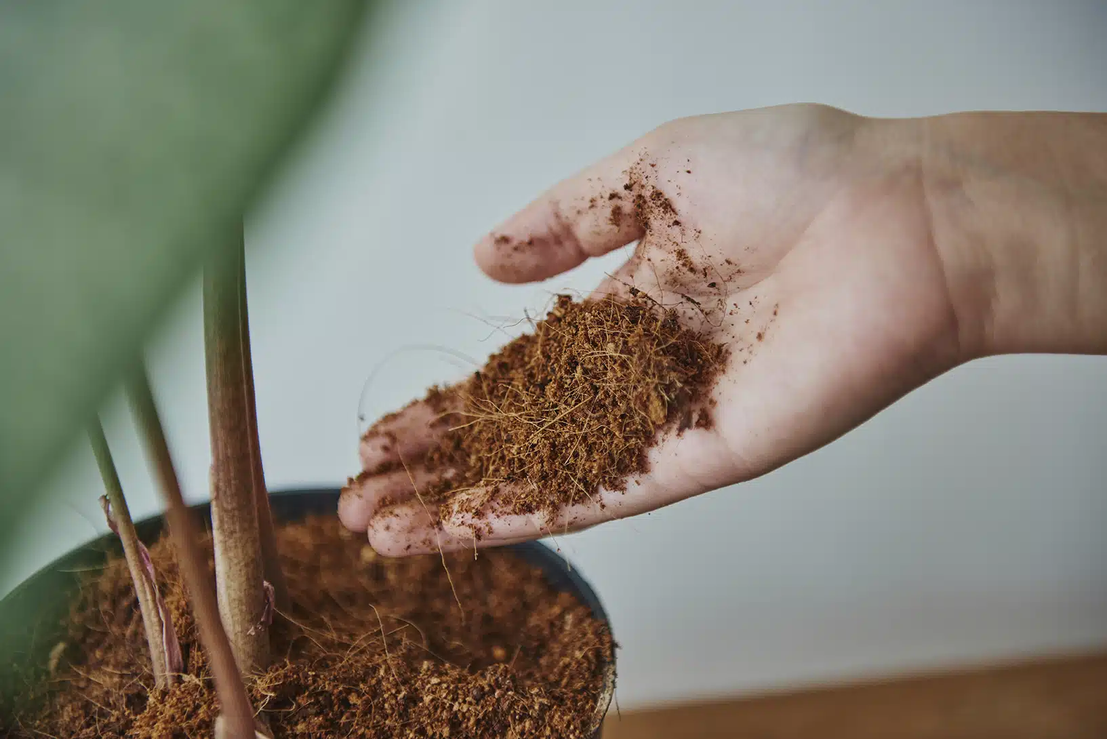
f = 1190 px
Along the viewing direction, how far away is the green stem seen at <234, 466>? [centimetres] Roughly is fine.
Answer: About 32 cm.
